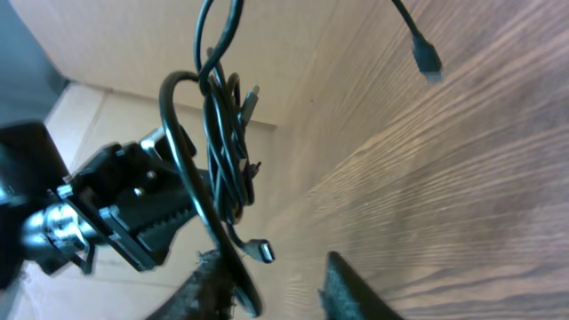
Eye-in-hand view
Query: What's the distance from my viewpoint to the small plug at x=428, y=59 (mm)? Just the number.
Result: 286
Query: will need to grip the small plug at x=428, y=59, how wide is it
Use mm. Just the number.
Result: 23
